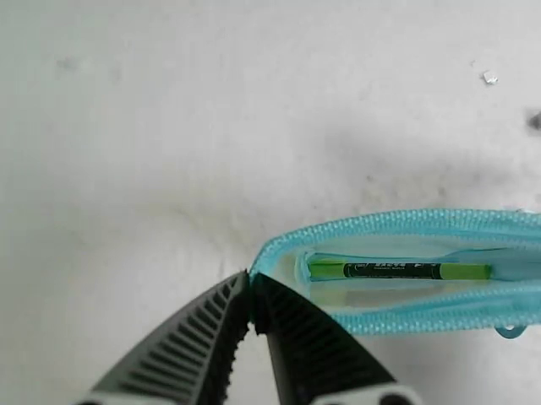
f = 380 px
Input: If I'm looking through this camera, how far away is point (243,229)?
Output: 29.5 cm
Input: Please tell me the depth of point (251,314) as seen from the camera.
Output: 12.4 cm
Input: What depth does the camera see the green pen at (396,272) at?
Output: 18.1 cm
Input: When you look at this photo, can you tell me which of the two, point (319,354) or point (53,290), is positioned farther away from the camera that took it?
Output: Point (53,290)
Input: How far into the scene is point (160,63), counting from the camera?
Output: 31.1 cm
